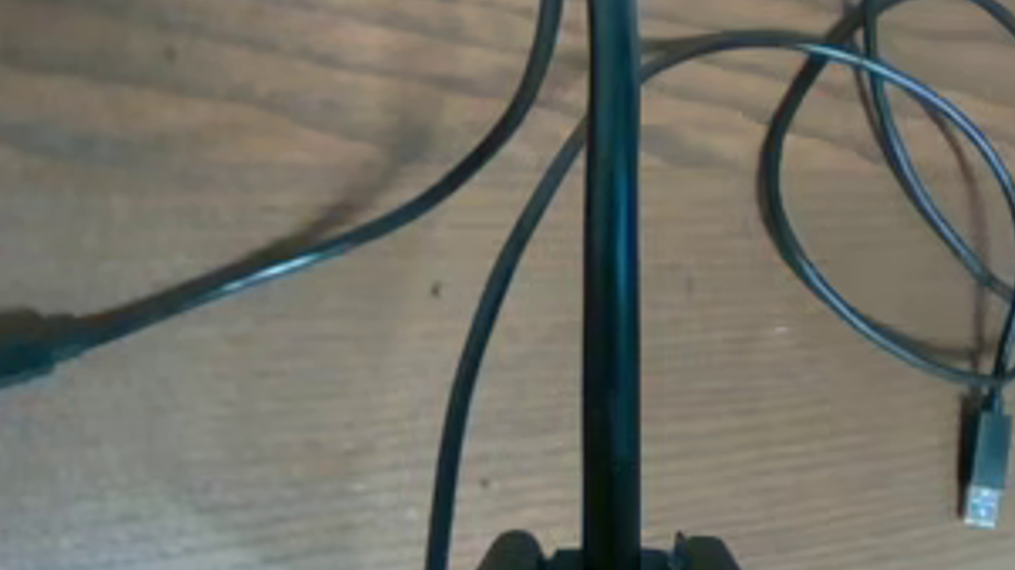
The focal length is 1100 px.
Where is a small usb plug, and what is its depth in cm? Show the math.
Pixel: (986, 423)
Opposite edges: (986, 396), (986, 527)
Apparent span = 527 - 396 = 131 px
Actual span ~ 4.6 cm
Distance from the camera = focal length * actual span / apparent span = 1100 * 4.6 / 131 = 38.6 cm
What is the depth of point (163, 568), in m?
0.249
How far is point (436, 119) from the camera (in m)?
0.303
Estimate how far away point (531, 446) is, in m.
0.303
